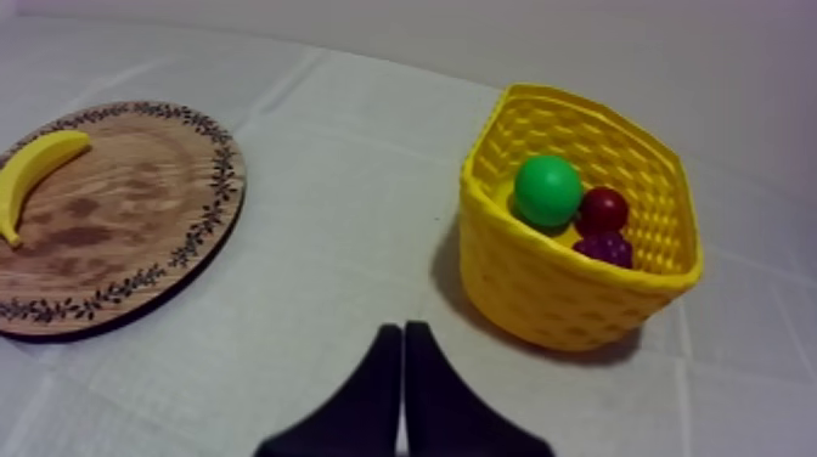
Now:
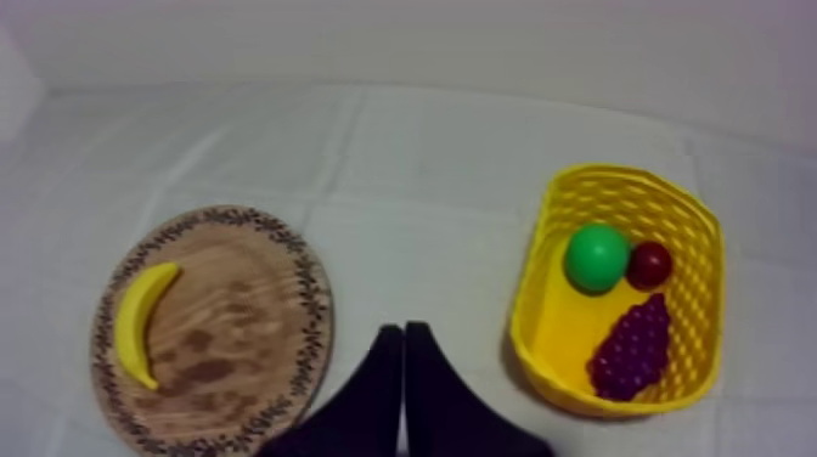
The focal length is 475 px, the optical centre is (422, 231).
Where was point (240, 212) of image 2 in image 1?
[172, 107]
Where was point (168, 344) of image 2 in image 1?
[47, 207]
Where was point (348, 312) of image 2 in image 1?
[260, 204]
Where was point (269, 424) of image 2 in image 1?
[129, 293]
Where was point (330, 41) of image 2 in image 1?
[301, 1]
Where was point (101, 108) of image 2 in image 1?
[62, 30]
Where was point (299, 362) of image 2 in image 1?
[189, 235]
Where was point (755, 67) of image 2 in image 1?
[702, 84]
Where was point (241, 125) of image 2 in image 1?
[194, 56]
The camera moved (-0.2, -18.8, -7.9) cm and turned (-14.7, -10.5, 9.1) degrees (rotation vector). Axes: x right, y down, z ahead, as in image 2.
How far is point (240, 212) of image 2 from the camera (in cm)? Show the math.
Same point in image 1: (172, 107)
Lens distortion: too large to triangulate
Depth ≈ 52.9 cm
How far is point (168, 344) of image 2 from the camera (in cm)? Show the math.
Same point in image 1: (47, 207)
Lens distortion: too large to triangulate
Depth ≈ 45.4 cm
